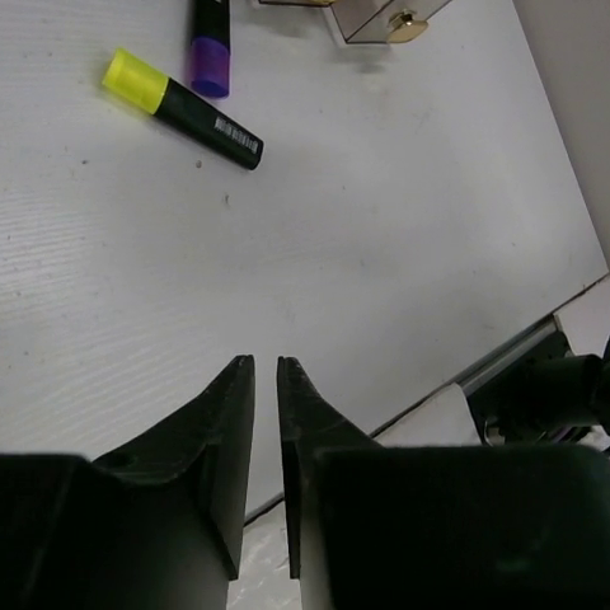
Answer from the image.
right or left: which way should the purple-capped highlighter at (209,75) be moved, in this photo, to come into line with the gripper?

right

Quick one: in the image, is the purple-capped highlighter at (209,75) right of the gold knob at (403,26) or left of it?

left

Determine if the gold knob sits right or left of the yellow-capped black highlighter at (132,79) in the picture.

right

